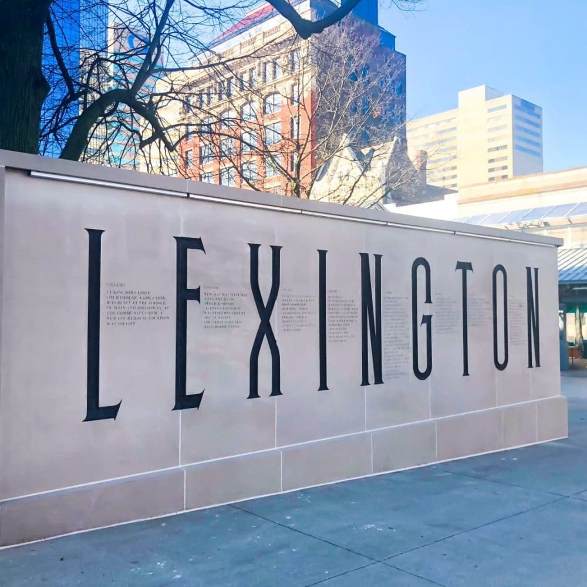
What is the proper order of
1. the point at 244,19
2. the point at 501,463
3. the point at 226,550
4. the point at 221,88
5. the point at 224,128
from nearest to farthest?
the point at 226,550 < the point at 501,463 < the point at 244,19 < the point at 221,88 < the point at 224,128

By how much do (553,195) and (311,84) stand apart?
16.1 metres

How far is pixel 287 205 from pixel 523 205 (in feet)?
97.2

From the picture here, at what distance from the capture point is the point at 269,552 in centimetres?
464

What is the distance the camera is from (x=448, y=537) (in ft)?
16.4

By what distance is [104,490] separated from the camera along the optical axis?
5.14 metres

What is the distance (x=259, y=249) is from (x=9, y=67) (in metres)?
4.37

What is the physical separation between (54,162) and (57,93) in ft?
30.1

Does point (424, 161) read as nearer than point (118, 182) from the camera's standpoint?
No

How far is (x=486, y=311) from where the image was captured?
29.0ft

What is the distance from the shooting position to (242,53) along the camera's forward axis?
21094mm

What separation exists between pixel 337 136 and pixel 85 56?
11.4 m

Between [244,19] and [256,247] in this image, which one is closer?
[256,247]

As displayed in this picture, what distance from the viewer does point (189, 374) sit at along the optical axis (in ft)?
18.8

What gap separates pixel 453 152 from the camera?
28.2 m

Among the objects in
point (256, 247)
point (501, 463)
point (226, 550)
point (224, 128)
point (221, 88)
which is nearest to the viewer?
point (226, 550)

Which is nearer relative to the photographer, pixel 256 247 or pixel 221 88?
pixel 256 247

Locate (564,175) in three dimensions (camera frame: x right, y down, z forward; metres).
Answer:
(13.60, -5.92, 32.44)

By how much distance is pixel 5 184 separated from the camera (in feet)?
15.6

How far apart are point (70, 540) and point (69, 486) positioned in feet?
1.32

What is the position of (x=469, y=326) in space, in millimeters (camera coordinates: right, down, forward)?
(2315, 429, 8531)

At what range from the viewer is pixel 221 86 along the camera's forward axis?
13.6 meters

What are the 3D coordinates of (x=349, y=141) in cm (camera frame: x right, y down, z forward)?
(200, -543, 2309)
